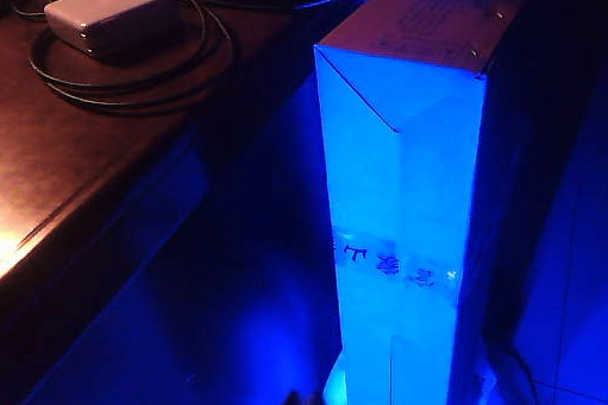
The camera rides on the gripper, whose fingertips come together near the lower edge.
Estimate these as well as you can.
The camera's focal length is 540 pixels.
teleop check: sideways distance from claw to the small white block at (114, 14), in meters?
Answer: left by 0.182 meters
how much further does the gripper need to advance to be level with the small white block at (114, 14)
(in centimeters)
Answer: 35.8 centimeters
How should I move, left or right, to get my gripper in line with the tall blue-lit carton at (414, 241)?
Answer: right
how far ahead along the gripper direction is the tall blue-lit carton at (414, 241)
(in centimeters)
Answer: 27.1 centimeters
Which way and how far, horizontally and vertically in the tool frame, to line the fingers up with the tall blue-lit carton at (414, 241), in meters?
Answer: right by 0.049 meters and down by 0.168 meters
